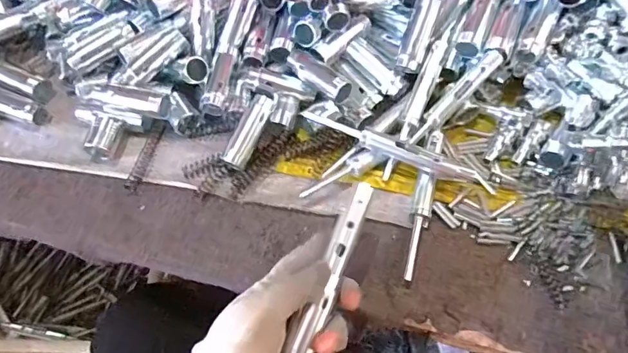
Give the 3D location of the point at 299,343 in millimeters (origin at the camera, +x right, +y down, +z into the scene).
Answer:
(-10, 113, 313)

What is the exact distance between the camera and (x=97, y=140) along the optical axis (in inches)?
17.23

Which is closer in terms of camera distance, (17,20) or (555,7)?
(555,7)

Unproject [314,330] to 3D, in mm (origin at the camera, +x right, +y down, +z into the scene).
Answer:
(1, 105, 316)

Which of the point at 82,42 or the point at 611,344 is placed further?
the point at 82,42

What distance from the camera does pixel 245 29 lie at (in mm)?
462

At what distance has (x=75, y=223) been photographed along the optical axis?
42.4cm

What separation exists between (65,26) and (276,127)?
24.4 centimetres

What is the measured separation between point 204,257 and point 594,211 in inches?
13.62

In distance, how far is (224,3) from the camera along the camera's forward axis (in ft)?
1.568

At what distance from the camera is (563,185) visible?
0.415 metres

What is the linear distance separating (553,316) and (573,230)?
0.247 ft

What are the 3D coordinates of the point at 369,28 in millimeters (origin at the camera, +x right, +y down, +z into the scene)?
(57, -153, 478)

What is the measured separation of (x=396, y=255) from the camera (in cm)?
40.1

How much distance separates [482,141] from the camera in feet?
1.451

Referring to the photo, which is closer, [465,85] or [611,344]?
[611,344]

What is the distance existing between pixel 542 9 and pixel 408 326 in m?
0.311

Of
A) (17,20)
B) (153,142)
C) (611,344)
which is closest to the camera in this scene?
(611,344)

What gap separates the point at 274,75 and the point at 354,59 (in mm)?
80

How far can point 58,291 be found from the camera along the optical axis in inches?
32.53

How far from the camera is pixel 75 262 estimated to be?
0.843 metres

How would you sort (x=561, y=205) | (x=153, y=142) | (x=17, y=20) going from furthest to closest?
(x=17, y=20) → (x=153, y=142) → (x=561, y=205)

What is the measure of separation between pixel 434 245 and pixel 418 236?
0.018 metres
